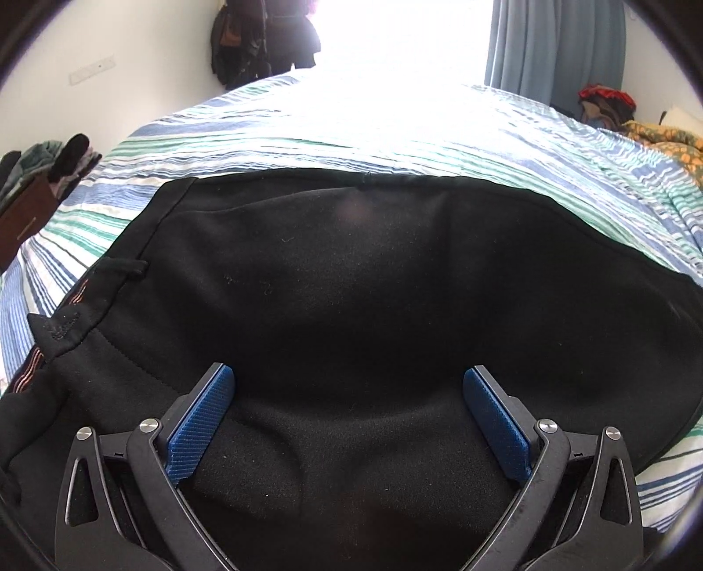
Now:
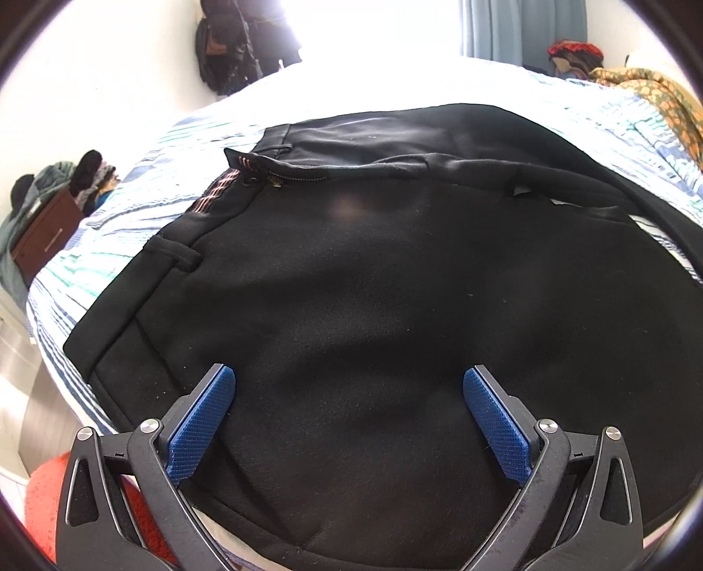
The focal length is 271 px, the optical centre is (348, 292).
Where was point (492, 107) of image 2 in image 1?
[546, 194]
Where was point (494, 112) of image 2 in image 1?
[547, 207]
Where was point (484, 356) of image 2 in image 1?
moved
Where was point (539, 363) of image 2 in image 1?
on the gripper
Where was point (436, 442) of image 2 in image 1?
on the gripper
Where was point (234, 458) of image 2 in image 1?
on the gripper
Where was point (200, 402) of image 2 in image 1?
on the gripper
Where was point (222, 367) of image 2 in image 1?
on the gripper
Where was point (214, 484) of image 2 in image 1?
on the gripper
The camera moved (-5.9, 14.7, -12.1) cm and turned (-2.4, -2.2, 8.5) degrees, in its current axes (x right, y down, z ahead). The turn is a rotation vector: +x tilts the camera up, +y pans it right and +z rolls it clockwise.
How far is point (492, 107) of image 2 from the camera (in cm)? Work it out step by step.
Match in image 1: (546, 194)
Lens distortion: too large to triangulate
Depth ≈ 24.9 cm
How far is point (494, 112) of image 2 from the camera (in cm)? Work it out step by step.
Match in image 1: (547, 207)
Lens distortion: too large to triangulate
Depth ≈ 24.8 cm
